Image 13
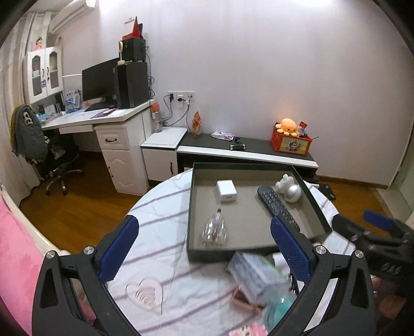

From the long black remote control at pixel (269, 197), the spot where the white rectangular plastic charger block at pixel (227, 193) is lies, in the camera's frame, 10 cm to the left, 1 cm up and 1 cm forward.
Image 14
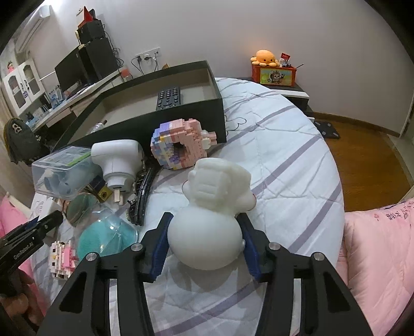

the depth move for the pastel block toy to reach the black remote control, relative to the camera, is farther
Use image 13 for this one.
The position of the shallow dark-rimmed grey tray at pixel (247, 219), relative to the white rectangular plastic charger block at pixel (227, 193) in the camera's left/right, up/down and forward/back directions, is 4 cm to the right, 5 cm down and 3 cm back.
